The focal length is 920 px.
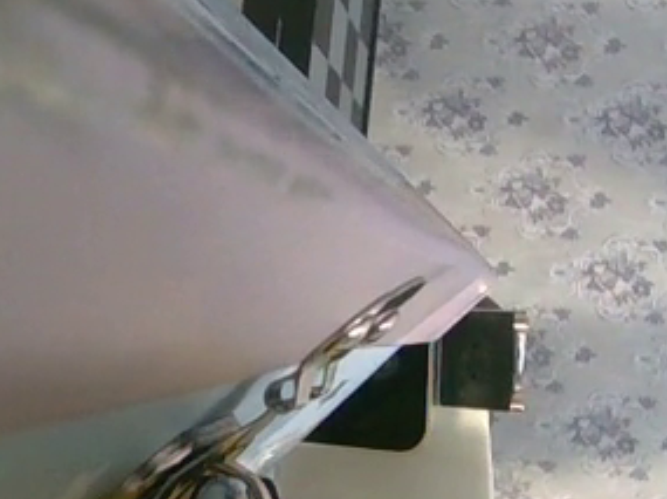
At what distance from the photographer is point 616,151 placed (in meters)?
0.72

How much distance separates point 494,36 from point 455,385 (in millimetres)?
564

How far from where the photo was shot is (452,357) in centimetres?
21.8

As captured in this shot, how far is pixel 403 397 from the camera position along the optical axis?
211mm

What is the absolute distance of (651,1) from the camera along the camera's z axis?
718 millimetres

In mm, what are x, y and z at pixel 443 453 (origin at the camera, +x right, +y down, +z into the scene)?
(25, 47, 216)

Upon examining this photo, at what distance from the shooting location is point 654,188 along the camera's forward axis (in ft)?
2.34

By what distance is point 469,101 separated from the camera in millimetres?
739

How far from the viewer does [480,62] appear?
0.74 meters

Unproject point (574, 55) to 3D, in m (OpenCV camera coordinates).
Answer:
(0.180, -0.147, 0.726)

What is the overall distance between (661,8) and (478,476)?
58.8cm

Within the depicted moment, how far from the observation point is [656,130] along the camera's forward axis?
28.09 inches

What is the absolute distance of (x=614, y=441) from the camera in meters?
0.71

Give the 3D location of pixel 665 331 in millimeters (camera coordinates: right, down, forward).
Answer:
(240, 60, 706)
